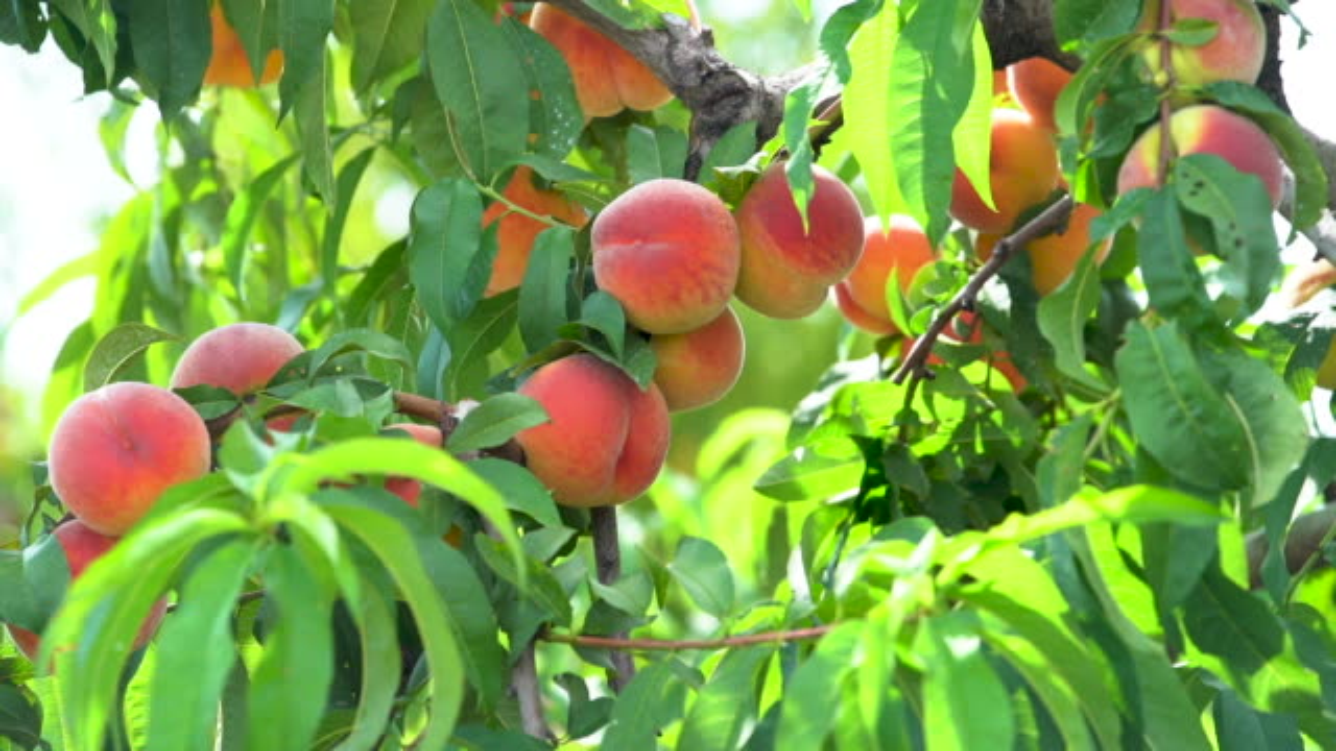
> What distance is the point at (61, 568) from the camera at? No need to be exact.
approx. 140 centimeters
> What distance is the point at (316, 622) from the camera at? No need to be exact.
approx. 111 centimeters
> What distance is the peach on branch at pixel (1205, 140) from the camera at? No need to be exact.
approx. 134 centimeters
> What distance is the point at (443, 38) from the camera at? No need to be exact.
approx. 166 centimeters
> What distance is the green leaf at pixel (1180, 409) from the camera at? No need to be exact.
approx. 125 centimeters
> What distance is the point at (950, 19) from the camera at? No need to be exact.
approx. 139 centimeters
